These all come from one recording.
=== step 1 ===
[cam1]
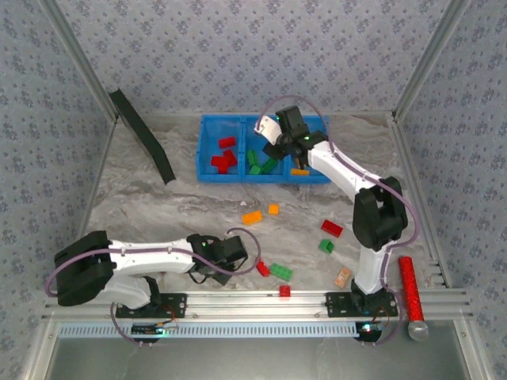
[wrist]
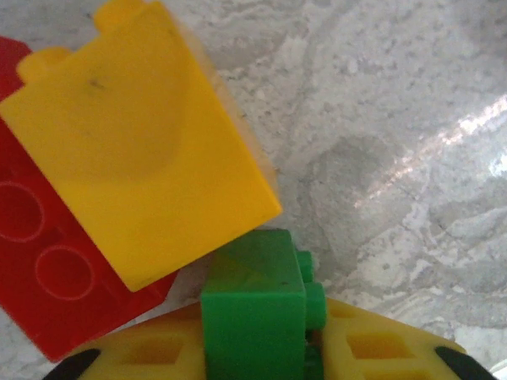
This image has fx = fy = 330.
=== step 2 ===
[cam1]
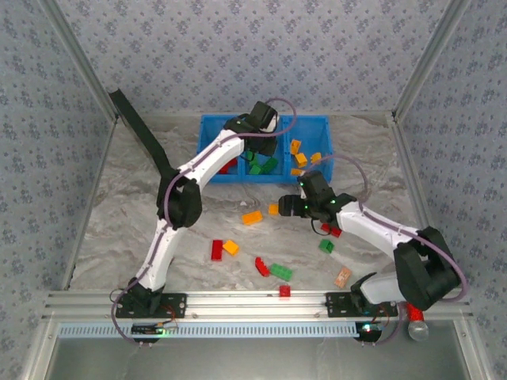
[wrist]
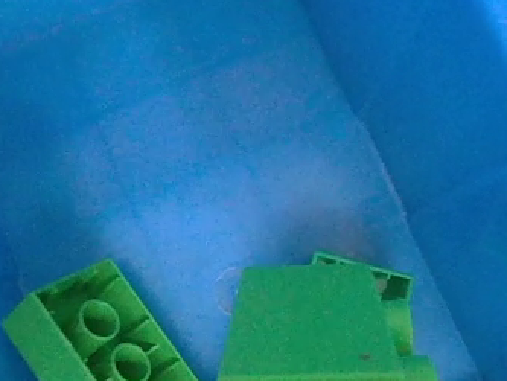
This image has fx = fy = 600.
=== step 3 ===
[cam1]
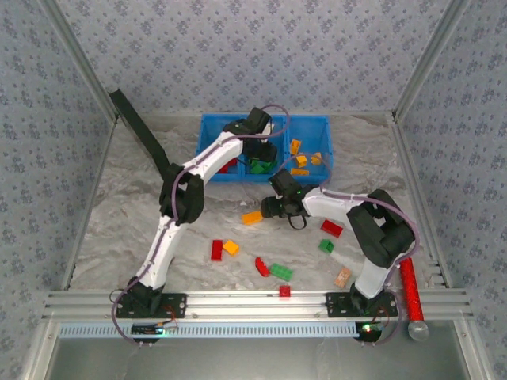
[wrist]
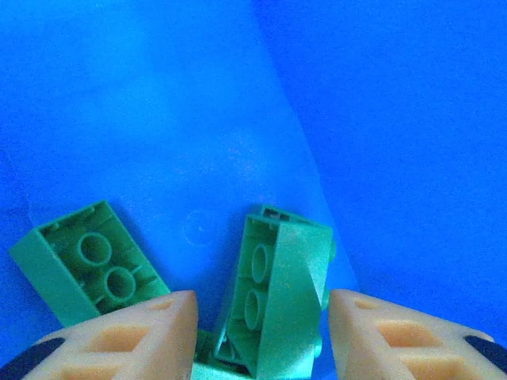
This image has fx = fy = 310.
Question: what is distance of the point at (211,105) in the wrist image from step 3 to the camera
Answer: 14.6 cm

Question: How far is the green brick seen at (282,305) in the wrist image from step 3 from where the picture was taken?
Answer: 9.3 cm

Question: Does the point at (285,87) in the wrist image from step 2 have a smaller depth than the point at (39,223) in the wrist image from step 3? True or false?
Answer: false

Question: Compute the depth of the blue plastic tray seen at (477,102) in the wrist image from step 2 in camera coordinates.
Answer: 11.6 cm

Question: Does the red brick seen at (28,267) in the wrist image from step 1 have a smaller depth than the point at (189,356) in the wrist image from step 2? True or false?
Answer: true

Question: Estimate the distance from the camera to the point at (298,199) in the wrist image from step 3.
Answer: 15.3 cm

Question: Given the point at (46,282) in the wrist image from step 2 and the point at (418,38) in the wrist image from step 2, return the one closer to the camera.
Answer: the point at (418,38) in the wrist image from step 2

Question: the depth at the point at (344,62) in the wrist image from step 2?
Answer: 19.3 cm

